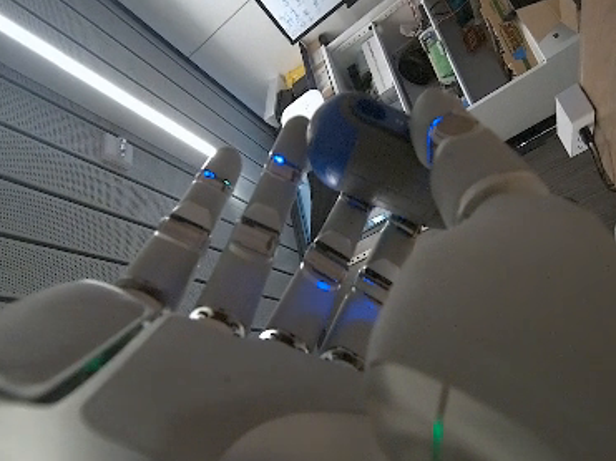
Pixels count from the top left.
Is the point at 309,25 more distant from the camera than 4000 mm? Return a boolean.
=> false
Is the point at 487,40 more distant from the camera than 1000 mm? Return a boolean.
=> true
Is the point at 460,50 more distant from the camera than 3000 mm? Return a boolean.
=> false
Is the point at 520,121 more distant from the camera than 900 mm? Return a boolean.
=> true
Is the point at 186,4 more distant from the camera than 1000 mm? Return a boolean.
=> true
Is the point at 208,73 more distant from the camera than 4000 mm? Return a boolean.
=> false
